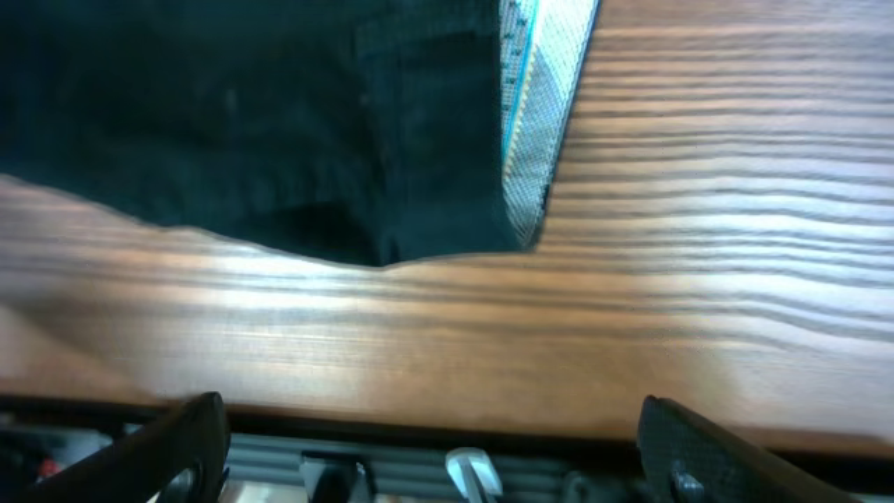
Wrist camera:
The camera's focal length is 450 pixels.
Range to the black garment at [281, 123], in millimeters?
=> about 189 mm
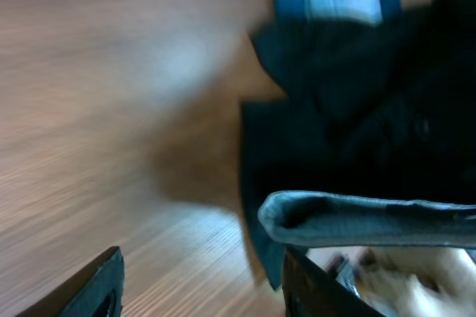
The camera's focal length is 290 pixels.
Range to the black garment at [374, 133], in millimeters?
=> about 380 mm
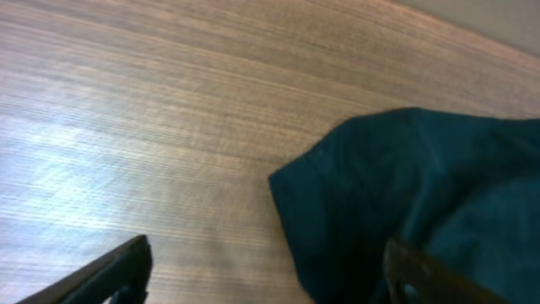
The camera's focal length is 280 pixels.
Range to the black garment at [423, 176], in millimeters?
=> about 215 mm
